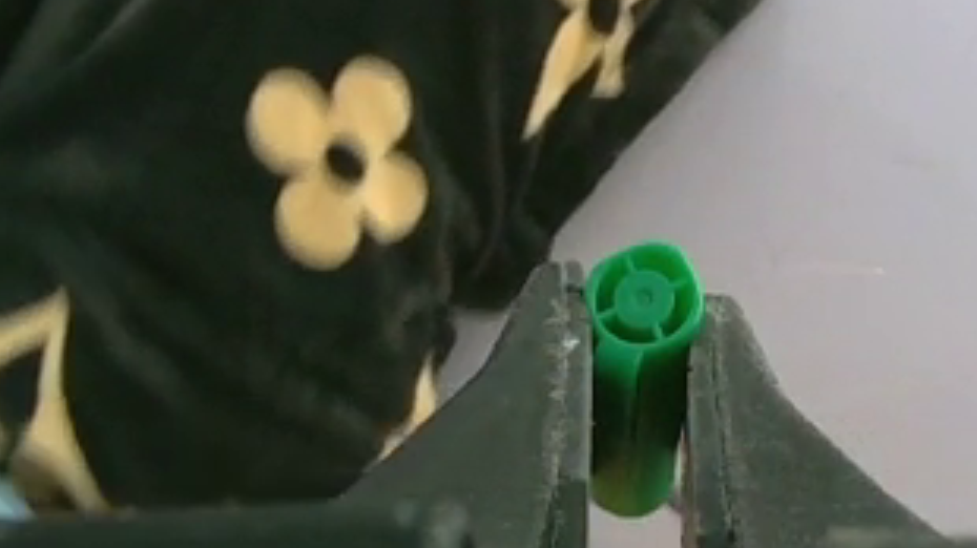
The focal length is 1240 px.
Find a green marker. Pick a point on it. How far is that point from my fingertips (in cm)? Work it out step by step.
Where the fingertips would meet: at (643, 309), depth ≈ 14.9 cm
Green marker: at (647, 303), depth ≈ 12.6 cm
Forward = object depth - fingertip depth = 12.6 - 14.9 = -2.3 cm
Right of the fingertips ≈ 0.1 cm
Down from the fingertips ≈ -0.3 cm
Distance = sqrt(forward^2 + right^2 + down^2) = sqrt((-2.3)^2 + 0.1^2 + (-0.3)^2) = 2.3 cm
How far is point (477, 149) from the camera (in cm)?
70.3
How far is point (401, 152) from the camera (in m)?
0.669
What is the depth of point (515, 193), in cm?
75.3
